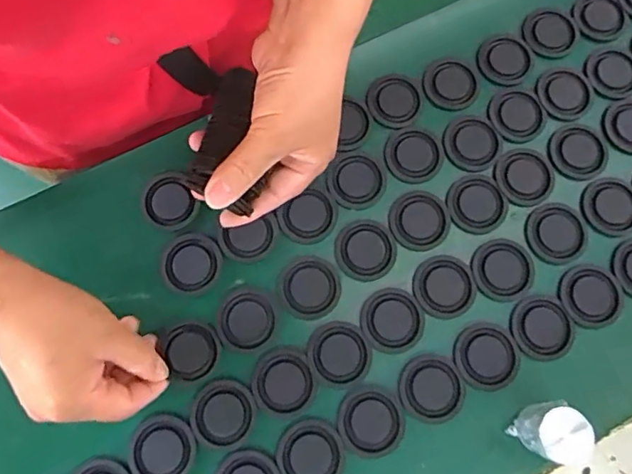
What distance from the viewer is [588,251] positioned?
43.6cm

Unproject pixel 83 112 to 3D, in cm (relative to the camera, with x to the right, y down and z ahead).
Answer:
(-16.8, -9.0, 39.5)

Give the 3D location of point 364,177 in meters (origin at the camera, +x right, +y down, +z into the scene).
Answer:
(0.039, -0.049, 0.444)

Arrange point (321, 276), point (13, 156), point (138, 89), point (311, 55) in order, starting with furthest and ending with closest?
point (13, 156) > point (321, 276) > point (138, 89) > point (311, 55)

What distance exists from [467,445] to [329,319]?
0.426 ft

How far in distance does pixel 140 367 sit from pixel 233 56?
23.2 centimetres

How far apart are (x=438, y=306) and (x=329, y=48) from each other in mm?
212

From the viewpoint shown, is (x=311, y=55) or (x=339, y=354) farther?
(x=339, y=354)

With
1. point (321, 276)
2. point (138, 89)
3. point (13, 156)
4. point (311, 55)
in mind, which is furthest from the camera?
point (13, 156)

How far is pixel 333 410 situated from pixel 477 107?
0.26 metres

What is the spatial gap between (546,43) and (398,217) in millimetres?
204

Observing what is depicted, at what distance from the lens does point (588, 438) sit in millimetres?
368

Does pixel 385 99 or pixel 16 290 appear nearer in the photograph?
pixel 16 290

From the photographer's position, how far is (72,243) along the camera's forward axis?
430 millimetres

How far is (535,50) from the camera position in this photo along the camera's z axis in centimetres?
46.3

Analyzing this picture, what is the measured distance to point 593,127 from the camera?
456mm

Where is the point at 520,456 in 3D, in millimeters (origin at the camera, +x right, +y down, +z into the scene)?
(144, 152, 414)

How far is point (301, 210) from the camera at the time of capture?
17.26 inches

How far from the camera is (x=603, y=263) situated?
43.5 centimetres

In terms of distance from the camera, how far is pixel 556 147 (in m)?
0.45

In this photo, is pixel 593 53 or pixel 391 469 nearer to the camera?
pixel 391 469

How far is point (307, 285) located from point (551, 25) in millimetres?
306

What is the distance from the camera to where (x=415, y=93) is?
0.45 meters
